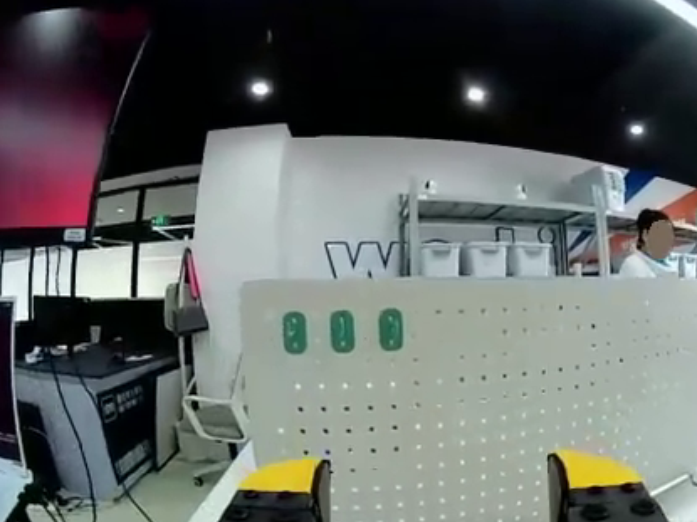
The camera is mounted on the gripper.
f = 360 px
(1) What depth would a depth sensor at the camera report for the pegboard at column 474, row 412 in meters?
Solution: About 0.35m.
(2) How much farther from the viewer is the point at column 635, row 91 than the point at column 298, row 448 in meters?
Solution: About 1.71m.
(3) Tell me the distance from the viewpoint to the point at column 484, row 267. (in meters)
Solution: About 2.23m.
